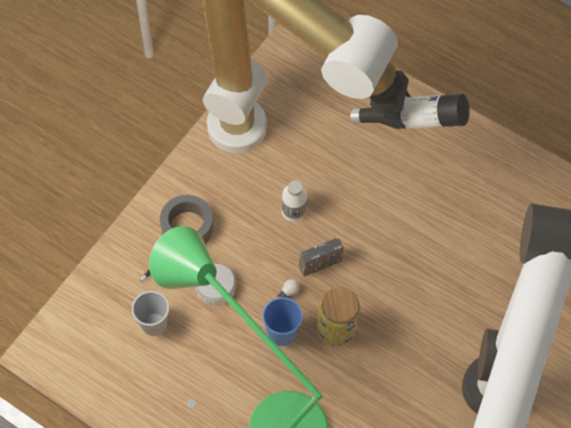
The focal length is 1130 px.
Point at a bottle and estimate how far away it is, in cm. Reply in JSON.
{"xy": [293, 201], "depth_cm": 235.0}
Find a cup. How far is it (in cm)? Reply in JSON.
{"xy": [151, 312], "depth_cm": 231.1}
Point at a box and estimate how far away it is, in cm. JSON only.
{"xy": [320, 257], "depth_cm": 231.1}
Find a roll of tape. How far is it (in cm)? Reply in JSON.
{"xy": [187, 206], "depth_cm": 240.5}
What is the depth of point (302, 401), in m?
2.22
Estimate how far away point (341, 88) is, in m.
2.02
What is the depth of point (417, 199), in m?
2.45
